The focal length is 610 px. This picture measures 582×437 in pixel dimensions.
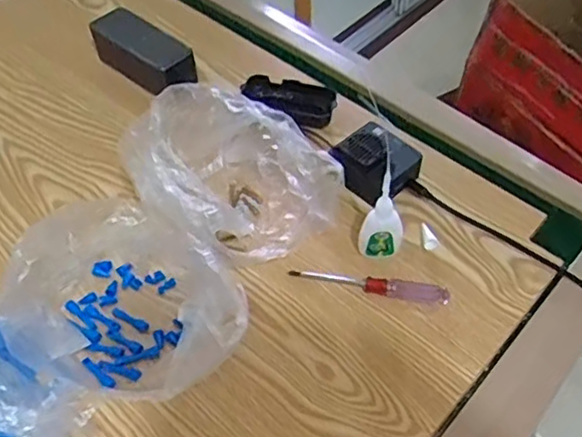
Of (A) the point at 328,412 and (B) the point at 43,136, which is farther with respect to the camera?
(B) the point at 43,136

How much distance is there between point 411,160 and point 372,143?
0.055m

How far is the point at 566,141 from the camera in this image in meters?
0.934

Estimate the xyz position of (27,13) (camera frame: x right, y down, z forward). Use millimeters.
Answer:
(-348, -271, 870)

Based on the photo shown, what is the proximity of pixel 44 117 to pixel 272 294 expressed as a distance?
362 millimetres

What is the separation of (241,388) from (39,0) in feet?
2.109

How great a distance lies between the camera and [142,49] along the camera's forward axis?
74.0cm

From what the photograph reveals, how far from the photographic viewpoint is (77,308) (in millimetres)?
572

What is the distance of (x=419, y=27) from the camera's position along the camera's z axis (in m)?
2.204

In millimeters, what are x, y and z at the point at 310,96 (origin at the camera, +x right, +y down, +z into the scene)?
(23, -141, 722)

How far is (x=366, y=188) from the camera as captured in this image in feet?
2.076

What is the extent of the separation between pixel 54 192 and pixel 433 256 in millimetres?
402

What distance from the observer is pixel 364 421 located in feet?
1.632

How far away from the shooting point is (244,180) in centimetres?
65.9

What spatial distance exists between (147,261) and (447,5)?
5.926ft

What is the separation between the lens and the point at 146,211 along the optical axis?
23.15 inches

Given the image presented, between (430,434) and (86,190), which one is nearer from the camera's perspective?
(430,434)

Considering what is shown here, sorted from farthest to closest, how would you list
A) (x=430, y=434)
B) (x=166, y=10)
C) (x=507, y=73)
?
1. (x=507, y=73)
2. (x=166, y=10)
3. (x=430, y=434)

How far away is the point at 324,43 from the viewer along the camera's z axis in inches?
33.43

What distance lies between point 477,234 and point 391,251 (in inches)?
3.85

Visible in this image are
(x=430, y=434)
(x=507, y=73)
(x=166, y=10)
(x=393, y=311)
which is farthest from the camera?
(x=507, y=73)

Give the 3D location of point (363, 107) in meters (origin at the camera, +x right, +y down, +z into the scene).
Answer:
(0.090, -0.134, 0.751)

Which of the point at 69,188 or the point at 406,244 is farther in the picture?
the point at 69,188
